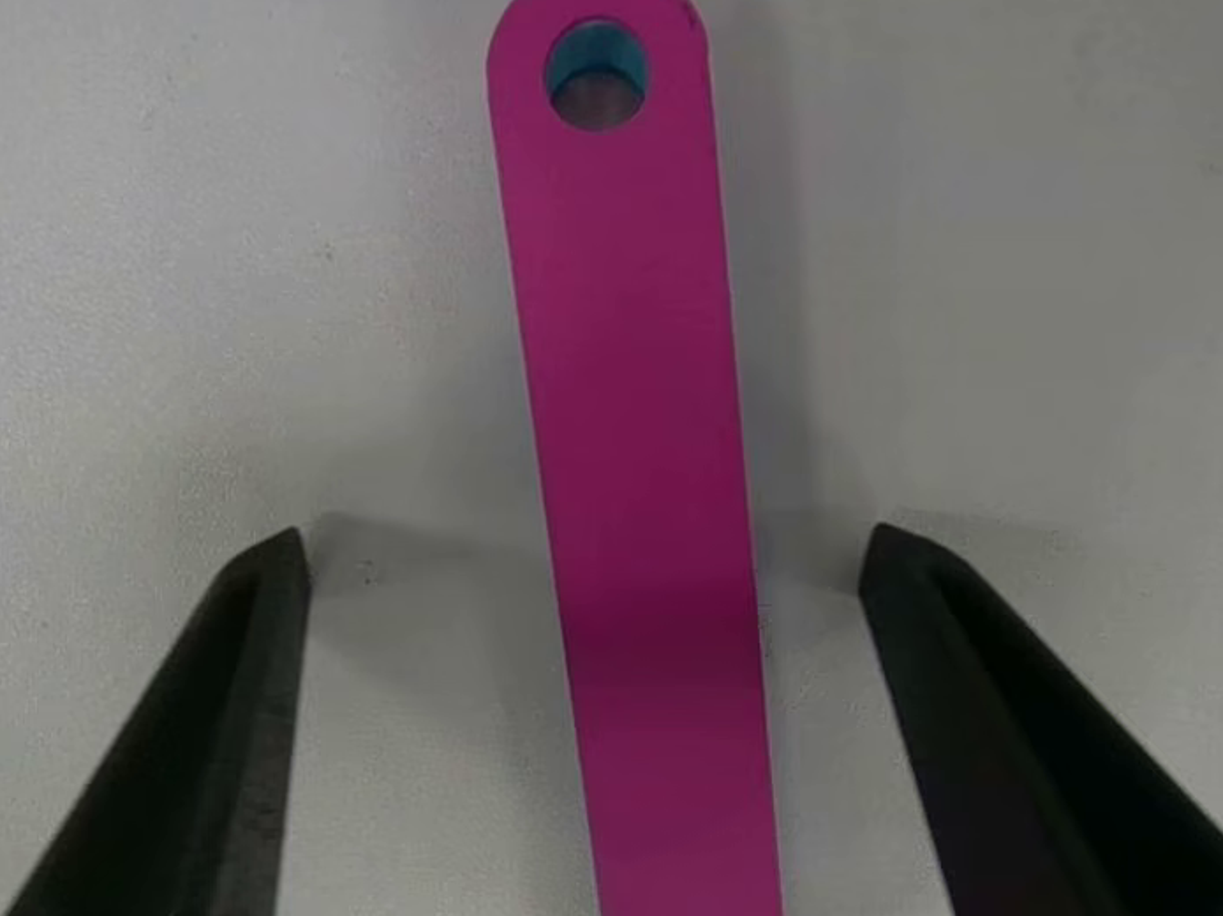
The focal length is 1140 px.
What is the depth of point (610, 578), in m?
0.11
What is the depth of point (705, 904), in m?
0.12
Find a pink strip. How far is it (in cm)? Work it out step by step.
Location: (608, 191)
Endpoints: (559, 597), (752, 579)
Apparent span = √((752 - 559)² + (597 - 579)²) = 194 px
True span ≈ 1.9 cm
Distance from the camera = focal length · true span / apparent span = 1140 · 1.9 / 194 = 11.2 cm
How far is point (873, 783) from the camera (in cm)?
13.3
